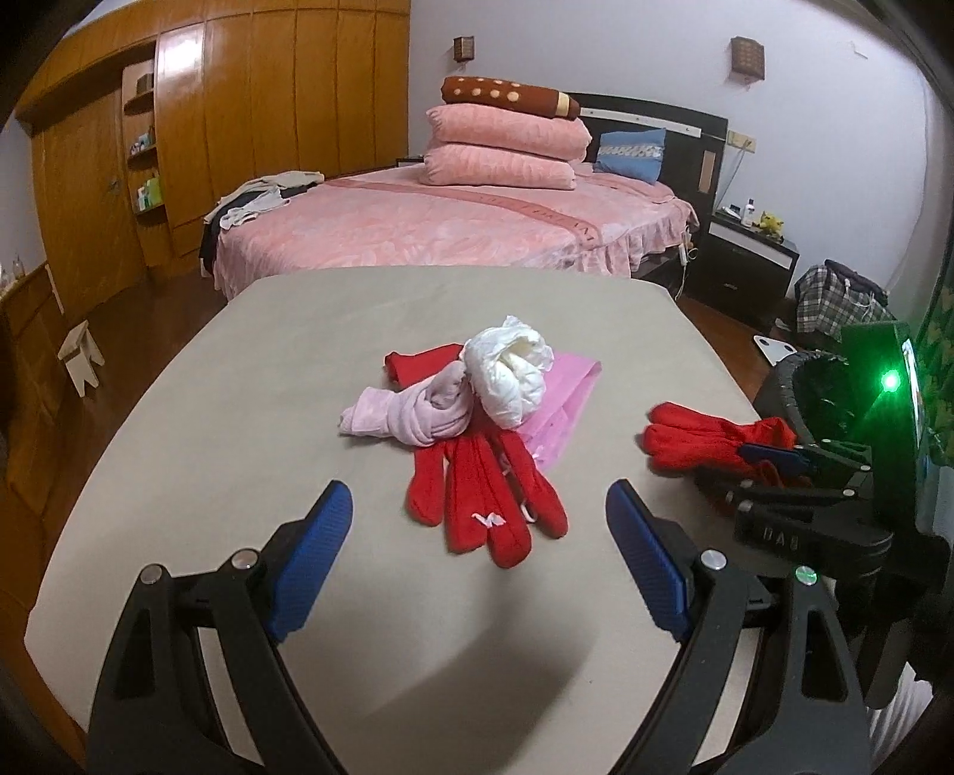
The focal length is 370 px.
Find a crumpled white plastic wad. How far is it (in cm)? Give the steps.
Position in the image: (510, 370)
Edges: (488, 328), (535, 409)
Size in the image = sqrt((535 - 488)**2 + (409 - 328)**2) = 94 px
Real size ~ 5.2 cm
Depth = focal length * real size / size in the image = 370 * 5.2 / 94 = 20.5 cm
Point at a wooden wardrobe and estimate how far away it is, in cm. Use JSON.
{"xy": [269, 120], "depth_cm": 191.0}
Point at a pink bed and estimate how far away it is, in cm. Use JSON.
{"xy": [465, 221], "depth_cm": 82.3}
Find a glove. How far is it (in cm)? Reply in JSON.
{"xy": [704, 442], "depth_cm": 21.3}
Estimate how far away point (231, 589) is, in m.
0.056
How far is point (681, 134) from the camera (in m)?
1.436
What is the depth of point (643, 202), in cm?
132.7
